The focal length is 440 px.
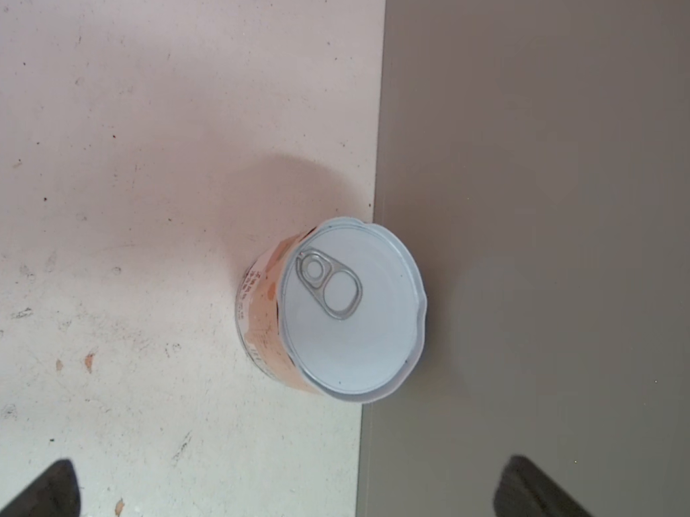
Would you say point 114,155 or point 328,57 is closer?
point 114,155

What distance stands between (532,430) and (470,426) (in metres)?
0.029

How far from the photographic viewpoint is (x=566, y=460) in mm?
167

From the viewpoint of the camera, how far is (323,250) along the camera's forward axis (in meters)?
0.195

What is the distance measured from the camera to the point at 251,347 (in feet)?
0.722

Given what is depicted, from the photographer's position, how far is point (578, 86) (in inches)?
7.09

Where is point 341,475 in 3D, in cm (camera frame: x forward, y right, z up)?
(25.0, -0.4, -11.0)

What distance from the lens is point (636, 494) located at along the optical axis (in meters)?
0.148

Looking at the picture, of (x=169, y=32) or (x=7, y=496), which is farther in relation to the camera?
(x=169, y=32)

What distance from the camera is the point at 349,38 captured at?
0.292 m

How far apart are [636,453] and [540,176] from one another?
0.094 m

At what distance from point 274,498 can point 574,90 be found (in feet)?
0.721

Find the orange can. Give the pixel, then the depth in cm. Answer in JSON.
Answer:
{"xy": [340, 309], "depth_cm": 19.5}

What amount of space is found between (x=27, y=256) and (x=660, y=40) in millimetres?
257

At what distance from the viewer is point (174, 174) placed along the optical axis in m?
0.223

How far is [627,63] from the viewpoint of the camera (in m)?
0.165

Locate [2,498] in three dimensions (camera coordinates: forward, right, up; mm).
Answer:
(172, -143, -93)
